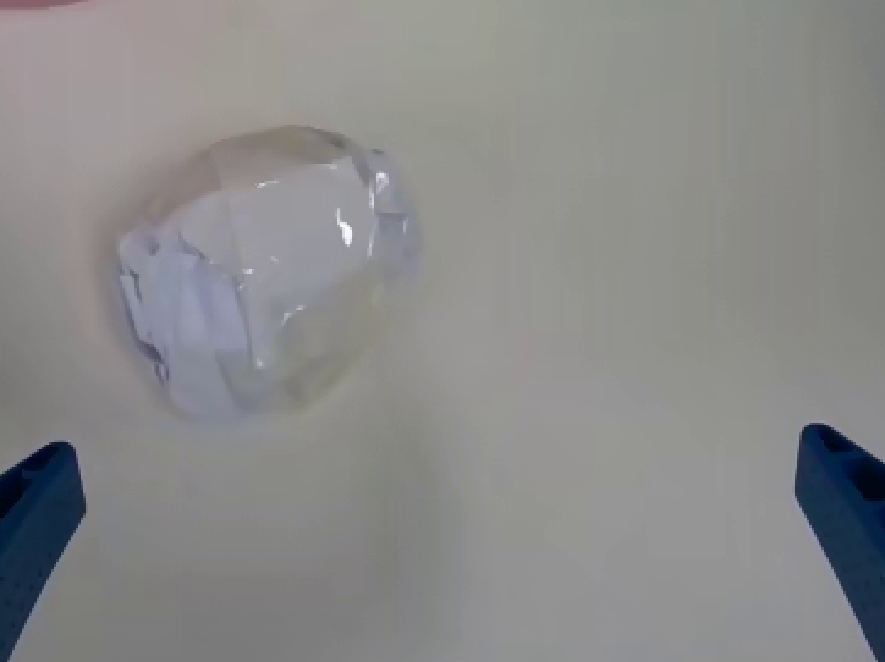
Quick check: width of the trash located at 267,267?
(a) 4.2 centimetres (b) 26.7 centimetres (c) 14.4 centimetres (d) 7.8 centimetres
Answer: d
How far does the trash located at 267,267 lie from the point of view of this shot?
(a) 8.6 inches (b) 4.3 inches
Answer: a
